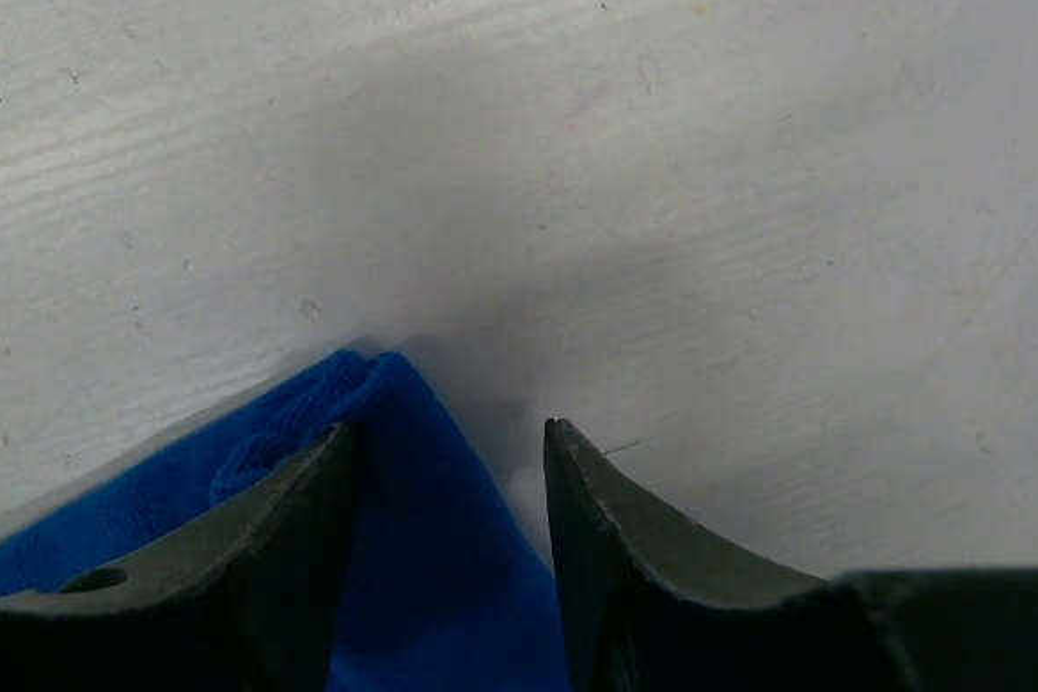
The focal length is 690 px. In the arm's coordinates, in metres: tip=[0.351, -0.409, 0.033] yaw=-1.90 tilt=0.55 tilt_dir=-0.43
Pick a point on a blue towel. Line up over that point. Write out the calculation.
Blue towel: pixel (449, 629)
Going straight down, the gripper lands at: (450, 397)
Offset right in the picture ≈ -0.001 m
Offset up in the picture ≈ -0.061 m
Picture right, in the arm's axes = (cos(yaw), sin(yaw)) = (cos(-1.90), sin(-1.90)) = (-0.323, -0.946)
Picture up, in the arm's axes = (-sin(yaw), cos(yaw)) = (0.946, -0.323)
Move = offset right × picture right + offset up × picture up = -0.001 × (-0.323, -0.946) + (-0.061) × (0.946, -0.323) = (-0.057, 0.021) m
New position = tip + move = (0.351, -0.409) + (-0.057, 0.021) = (0.294, -0.388) m
Length of the move = √((-0.057)² + 0.021²) = 0.061 m
Lined up before the move (within 0.02 m)? 0.061 ≥ 0.02, so no
